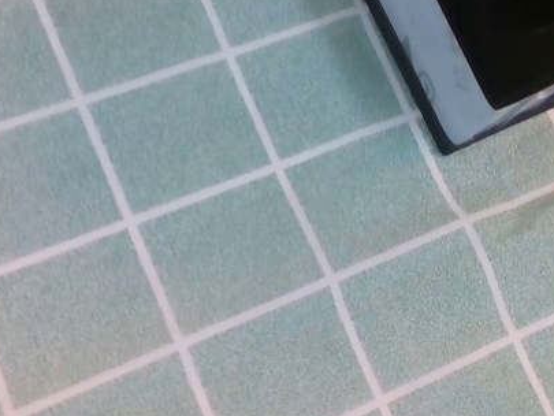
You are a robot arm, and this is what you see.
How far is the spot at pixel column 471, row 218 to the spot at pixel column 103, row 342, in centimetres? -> 11.8
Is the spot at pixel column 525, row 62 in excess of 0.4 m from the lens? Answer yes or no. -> no
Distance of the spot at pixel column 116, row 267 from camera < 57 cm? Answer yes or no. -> yes
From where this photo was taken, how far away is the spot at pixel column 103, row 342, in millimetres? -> 238
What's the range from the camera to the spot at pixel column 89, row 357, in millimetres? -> 236
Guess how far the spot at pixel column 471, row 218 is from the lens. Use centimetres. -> 26.2
